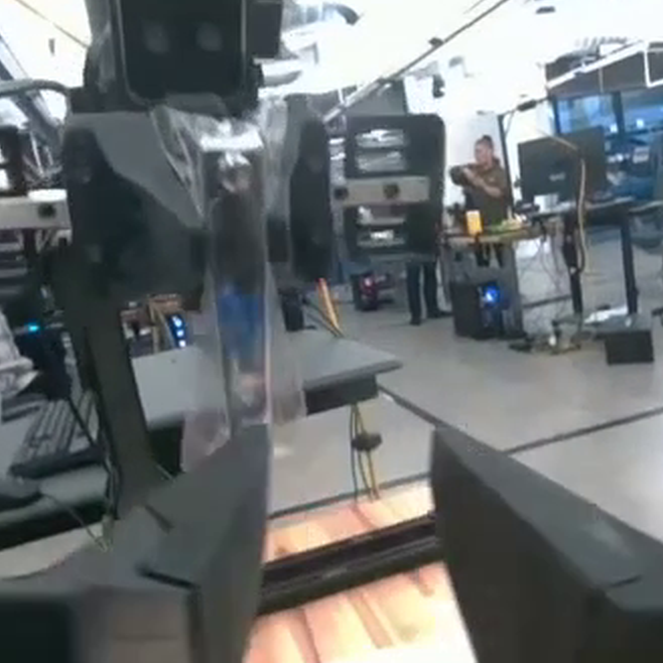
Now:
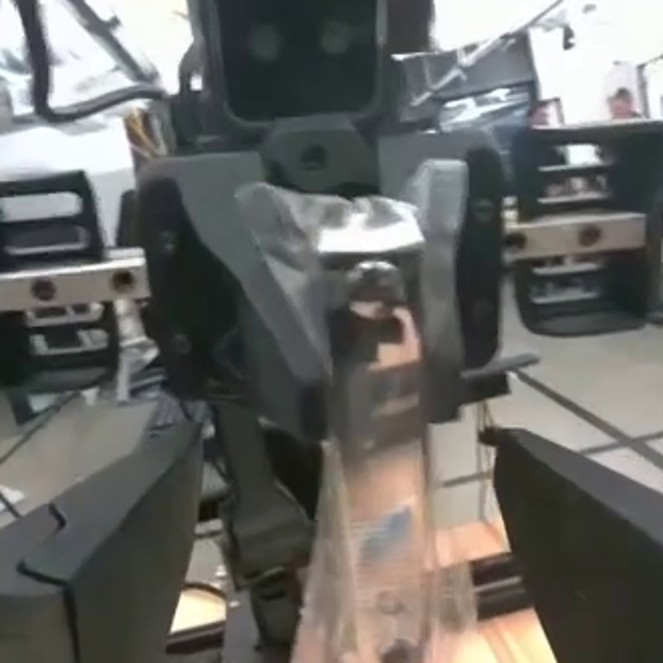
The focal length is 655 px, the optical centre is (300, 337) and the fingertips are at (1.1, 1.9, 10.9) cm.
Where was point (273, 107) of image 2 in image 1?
[165, 92]
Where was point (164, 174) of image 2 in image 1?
[83, 126]
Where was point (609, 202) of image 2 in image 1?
[408, 171]
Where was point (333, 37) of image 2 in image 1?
[208, 37]
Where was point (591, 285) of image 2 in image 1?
[399, 234]
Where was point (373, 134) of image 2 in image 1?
[238, 108]
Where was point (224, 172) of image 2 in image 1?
[130, 129]
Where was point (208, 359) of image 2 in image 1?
[114, 267]
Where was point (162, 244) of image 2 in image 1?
[81, 177]
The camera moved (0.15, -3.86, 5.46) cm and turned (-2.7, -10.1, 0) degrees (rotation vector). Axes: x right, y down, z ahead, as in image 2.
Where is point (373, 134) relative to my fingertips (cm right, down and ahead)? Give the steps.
Same point in image 1: (238, 108)
Lens distortion: small
With the camera's turn undone = (238, 108) rotated by (2.7, 10.1, 0) degrees = (354, 73)
Parallax in y = 73 - 134 = -61 px
Pixels from centre = 73 - 337 = -264 px
Depth = (focal length * move down - pixels from centre * move ahead) / parallax = (655 * (-3.86) - (-264) * 5.46) / (-61) = (-2528.3 - (-1441.44)) / (-61) = -1086.86 / (-61) = 17.8 cm
Right of the camera = (x - centre x) * depth / focal length = (373 - 300) * 17.8 / 655 = 2.0 cm
Down from the camera = (y - centre y) * depth / focal length = (134 - 337) * 17.8 / 655 = -5.5 cm
Offset = (right, down, depth) - fingertips = (2.0, -5.5, 17.8) - (1.1, 1.9, 10.9) = (0.9, -7.4, 6.9) cm
Between the fingers? no
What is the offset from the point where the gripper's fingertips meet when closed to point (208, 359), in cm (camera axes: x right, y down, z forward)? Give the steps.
Same point in image 1: (114, 267)
Lens distortion: small
With the camera's turn undone = (114, 267) rotated by (2.7, 10.1, 0) degrees = (233, 238)
Parallax in y = 238 - 359 = -121 px
Pixels from centre = 238 - 337 = -99 px
Depth = (focal length * move down - pixels from centre * move ahead) / parallax = (655 * (-3.86) - (-99) * 5.46) / (-121) = (-2528.3 - (-540.54)) / (-121) = -1987.76 / (-121) = 16.4 cm
Right of the camera = (x - centre x) * depth / focal length = (208 - 300) * 16.4 / 655 = -2.3 cm
Down from the camera = (y - centre y) * depth / focal length = (359 - 337) * 16.4 / 655 = 0.6 cm
Offset = (right, down, depth) - fingertips = (-2.3, 0.6, 16.4) - (1.1, 1.9, 10.9) = (-3.4, -1.3, 5.5) cm
Between the fingers? no
